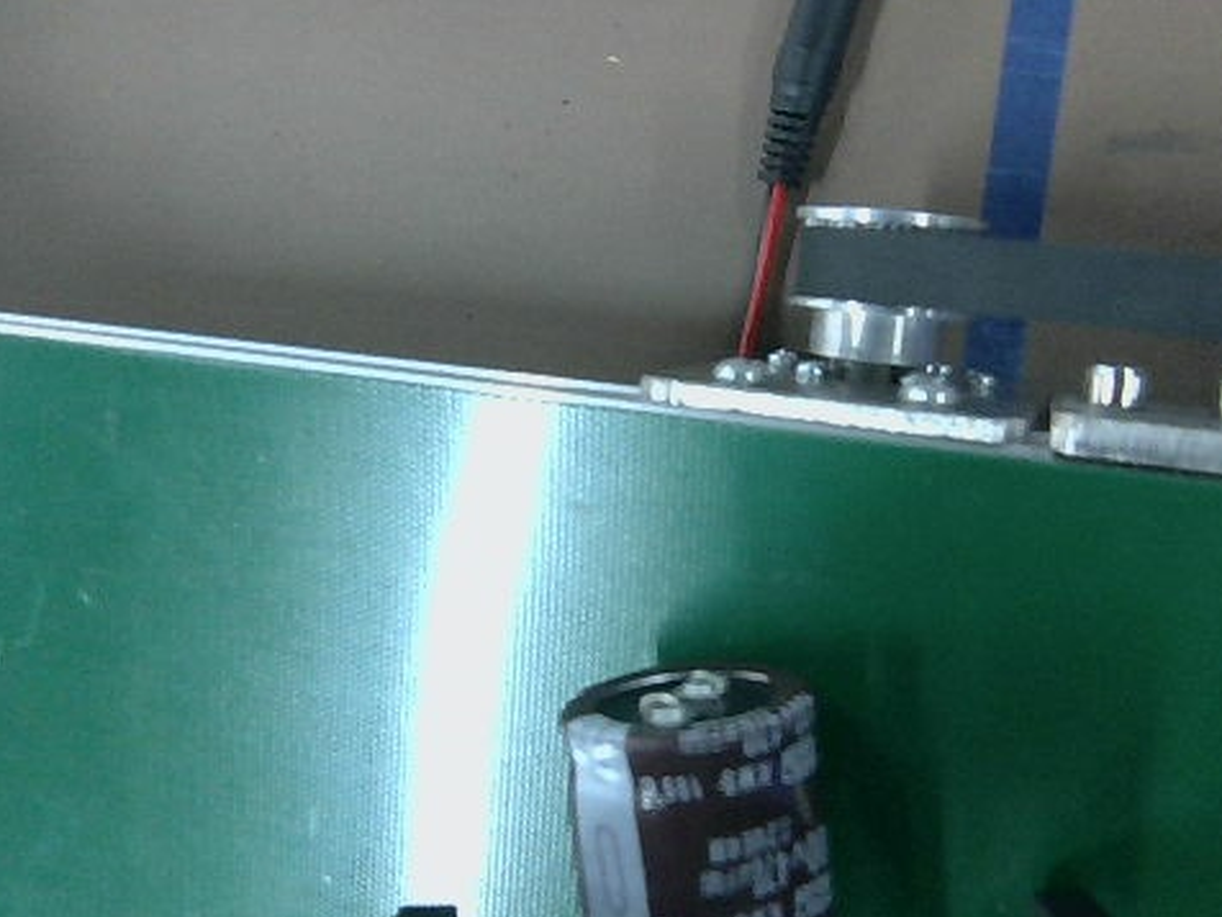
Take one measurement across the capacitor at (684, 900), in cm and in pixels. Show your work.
Actual size ≈ 2.9 cm
Endpoints: (584, 909), (832, 887)
Size in pixels = √((832 − 584)² + (909 − 887)²) = 249 px
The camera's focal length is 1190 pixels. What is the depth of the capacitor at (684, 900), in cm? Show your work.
Distance from the camera = focal length × actual size / size in pixels = 1190 × 2.9 / 249 = 13.9 cm
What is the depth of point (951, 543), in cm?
14.6
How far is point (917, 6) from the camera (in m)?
0.200
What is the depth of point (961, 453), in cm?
14.3
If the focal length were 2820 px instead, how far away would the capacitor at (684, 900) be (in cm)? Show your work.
Distance from the camera = focal length × actual size / size in pixels = 2820 × 2.9 / 249 = 32.8 cm
